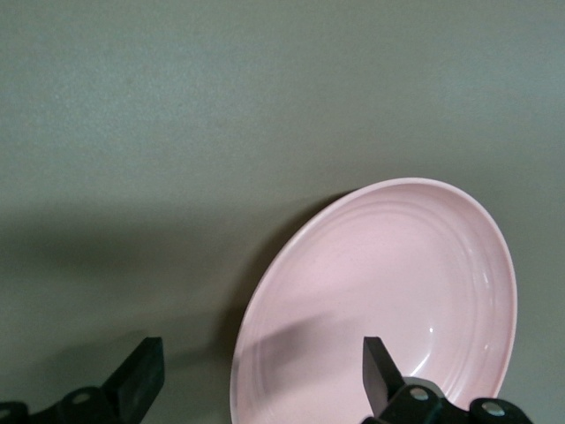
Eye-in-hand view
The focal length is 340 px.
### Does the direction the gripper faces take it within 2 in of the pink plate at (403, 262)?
Nope

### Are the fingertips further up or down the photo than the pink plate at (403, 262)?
Down

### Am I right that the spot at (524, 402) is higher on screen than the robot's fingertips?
Nope

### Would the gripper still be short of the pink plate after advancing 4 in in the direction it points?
Nope

